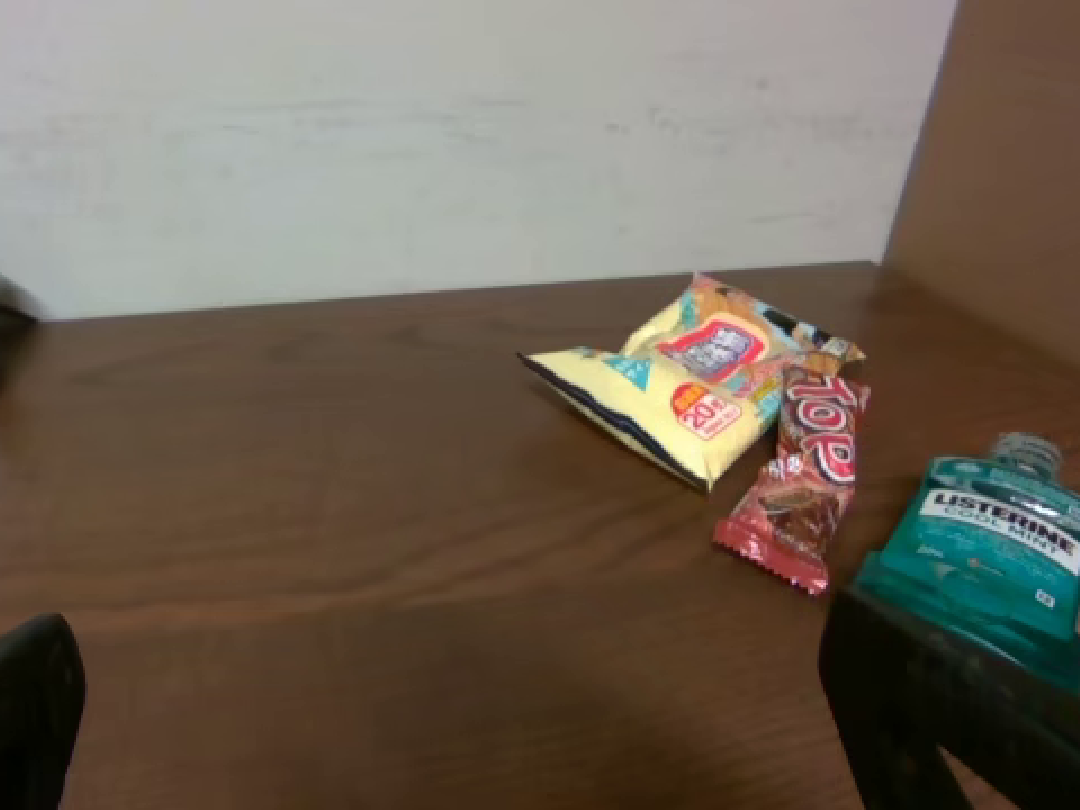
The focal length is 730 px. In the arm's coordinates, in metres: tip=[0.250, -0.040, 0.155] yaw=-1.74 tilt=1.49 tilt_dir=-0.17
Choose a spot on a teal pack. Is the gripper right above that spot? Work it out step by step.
Teal pack: pixel (982, 565)
Going straight down, the gripper lands: below the image
Error right in the image: about 0.221 m
Error up in the image: about 0.160 m
Image right, in the arm's axes = (cos(yaw), sin(yaw)) = (cos(-1.74), sin(-1.74)) = (-0.168, -0.986)
Image up, in the arm's axes = (-sin(yaw), cos(yaw)) = (0.986, -0.168)
Move = error right * image right + error up * image up = 0.221 * (-0.168, -0.986) + 0.160 * (0.986, -0.168) = (0.121, -0.245) m
Goal = tip + move = (0.250, -0.040) + (0.121, -0.245) = (0.371, -0.285) m
Distance to move = sqrt(0.121^2 + (-0.245)^2) = 0.273 m
Lined up (within 0.02 m)? 0.273 >= 0.02, so no
